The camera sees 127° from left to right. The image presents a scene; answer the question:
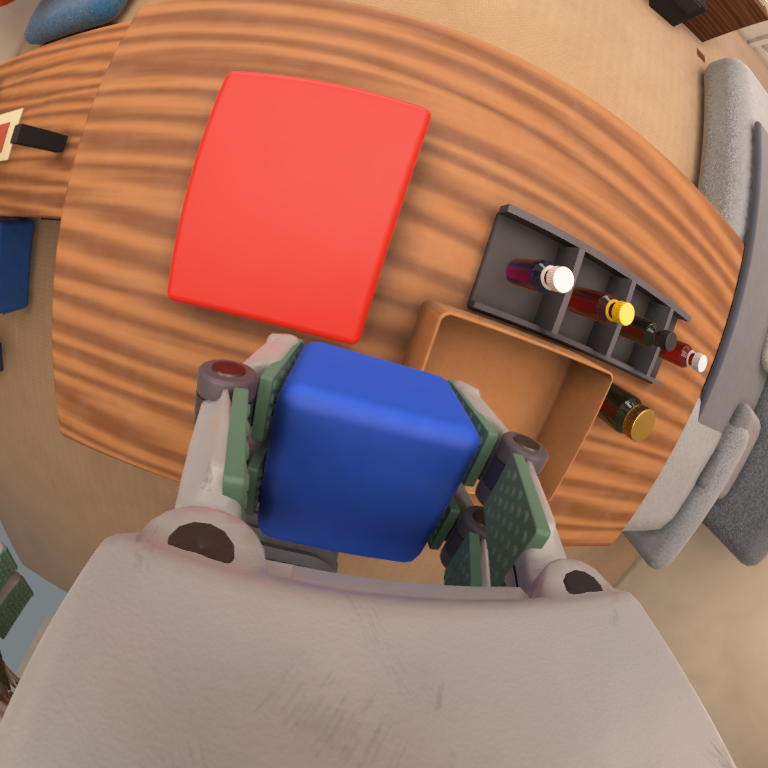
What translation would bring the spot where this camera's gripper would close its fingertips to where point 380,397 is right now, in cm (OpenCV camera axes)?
(0.7, -1.5, -3.2)

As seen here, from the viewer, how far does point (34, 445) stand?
1234 mm

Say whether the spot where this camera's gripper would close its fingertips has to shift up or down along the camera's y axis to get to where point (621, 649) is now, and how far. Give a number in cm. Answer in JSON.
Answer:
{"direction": "down", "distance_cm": 1.7}

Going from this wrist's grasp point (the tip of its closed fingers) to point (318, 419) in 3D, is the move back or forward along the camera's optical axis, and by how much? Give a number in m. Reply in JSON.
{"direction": "back", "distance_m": 0.040}

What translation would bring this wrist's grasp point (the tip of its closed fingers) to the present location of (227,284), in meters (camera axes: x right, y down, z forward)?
(-0.148, -0.118, 0.183)

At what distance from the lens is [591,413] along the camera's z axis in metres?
0.351

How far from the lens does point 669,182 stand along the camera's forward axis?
32.7 cm

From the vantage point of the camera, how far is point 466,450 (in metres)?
0.095

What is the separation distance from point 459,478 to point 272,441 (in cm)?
5.5

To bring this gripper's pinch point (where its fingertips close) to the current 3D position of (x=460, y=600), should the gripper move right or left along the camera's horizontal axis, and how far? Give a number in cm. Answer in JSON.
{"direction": "right", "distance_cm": 1.8}

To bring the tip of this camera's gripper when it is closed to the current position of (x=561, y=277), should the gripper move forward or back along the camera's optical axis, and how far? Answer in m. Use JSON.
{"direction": "forward", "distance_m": 0.141}

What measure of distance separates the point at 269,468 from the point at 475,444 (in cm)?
6.0

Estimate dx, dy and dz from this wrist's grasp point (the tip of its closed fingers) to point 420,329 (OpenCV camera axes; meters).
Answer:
(0.045, -0.074, 0.219)

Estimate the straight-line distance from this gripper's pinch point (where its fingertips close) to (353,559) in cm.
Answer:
170.8

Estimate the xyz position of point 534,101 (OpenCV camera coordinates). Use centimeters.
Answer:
(18.2, -34.1, 29.1)

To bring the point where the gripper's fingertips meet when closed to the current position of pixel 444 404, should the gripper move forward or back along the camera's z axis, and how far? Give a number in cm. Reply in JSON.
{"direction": "back", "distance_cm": 2.1}

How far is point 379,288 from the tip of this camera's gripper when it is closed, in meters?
0.268

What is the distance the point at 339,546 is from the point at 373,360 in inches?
2.62

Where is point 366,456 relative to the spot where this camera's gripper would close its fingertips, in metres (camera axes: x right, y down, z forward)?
(0.004, 0.001, -0.035)

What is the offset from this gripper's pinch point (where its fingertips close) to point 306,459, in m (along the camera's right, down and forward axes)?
(-0.013, 0.002, -0.035)
